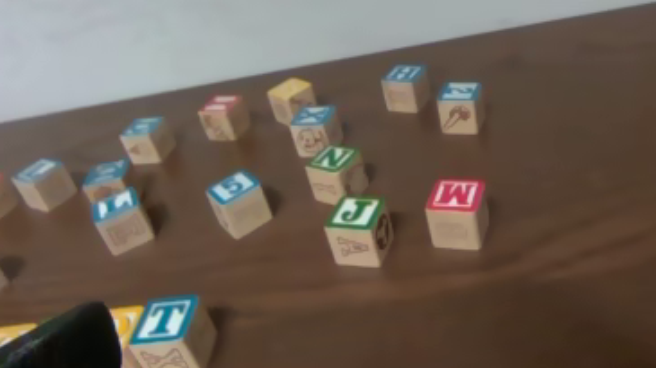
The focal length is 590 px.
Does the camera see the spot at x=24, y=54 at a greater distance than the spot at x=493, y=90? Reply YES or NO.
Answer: YES
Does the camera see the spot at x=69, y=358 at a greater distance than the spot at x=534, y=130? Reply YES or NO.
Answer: NO
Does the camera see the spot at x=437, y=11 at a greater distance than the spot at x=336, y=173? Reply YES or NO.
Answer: YES
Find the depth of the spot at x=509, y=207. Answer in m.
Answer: It's about 0.359 m away.
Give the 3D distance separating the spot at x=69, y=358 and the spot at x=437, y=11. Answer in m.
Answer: I'd say 0.561 m.
